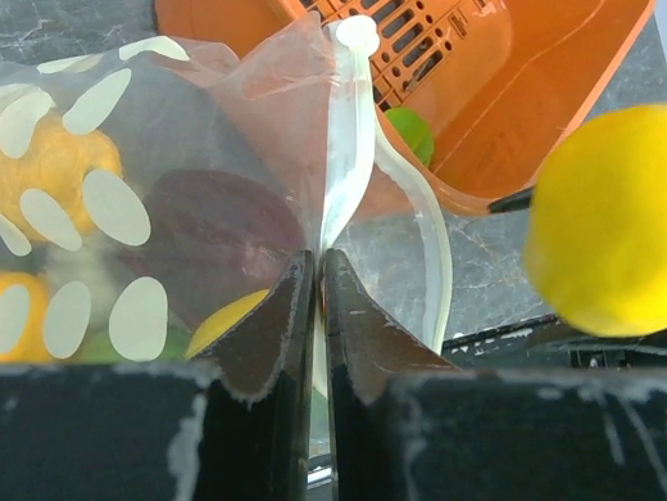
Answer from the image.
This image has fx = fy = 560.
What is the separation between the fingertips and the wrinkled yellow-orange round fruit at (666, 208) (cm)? 8.7 centimetres
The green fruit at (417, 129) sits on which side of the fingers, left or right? right
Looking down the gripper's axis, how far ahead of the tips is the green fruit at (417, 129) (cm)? 23.6 centimetres
